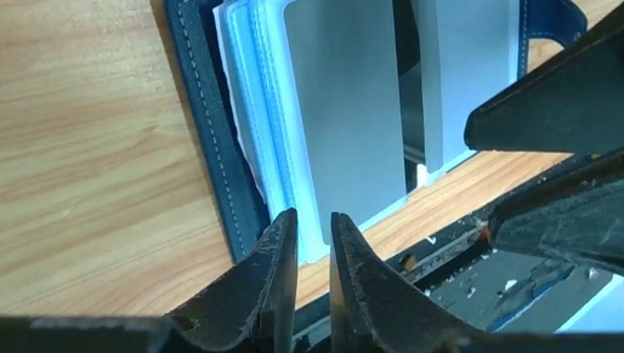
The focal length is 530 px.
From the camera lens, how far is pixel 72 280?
147 millimetres

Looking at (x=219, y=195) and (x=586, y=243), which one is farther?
(x=219, y=195)

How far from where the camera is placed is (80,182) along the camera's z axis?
0.455 ft

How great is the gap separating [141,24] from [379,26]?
0.076m

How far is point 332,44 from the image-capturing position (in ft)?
0.527

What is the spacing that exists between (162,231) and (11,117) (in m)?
0.053

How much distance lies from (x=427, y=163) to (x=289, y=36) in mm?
88

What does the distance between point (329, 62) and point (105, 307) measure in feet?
0.328

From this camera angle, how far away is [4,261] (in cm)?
13.4

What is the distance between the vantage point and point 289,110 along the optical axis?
158 mm

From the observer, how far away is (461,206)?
0.258 meters

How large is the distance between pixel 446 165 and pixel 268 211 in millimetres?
85

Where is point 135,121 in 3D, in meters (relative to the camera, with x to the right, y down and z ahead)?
(-0.048, -0.015, 0.142)

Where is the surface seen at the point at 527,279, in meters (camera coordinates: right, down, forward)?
(0.138, 0.066, 0.336)

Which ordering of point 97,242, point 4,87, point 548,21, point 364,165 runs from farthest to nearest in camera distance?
point 548,21
point 364,165
point 97,242
point 4,87

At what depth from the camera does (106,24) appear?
0.422 feet

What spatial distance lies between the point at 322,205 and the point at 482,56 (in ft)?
0.301

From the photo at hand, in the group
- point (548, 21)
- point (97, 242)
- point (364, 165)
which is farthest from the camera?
point (548, 21)

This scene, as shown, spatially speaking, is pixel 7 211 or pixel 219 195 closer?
pixel 7 211

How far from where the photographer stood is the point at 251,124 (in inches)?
6.00

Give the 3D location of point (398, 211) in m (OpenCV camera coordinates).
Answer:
(0.038, 0.015, 0.227)

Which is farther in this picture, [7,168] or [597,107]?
[597,107]

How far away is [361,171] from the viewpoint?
0.187 m
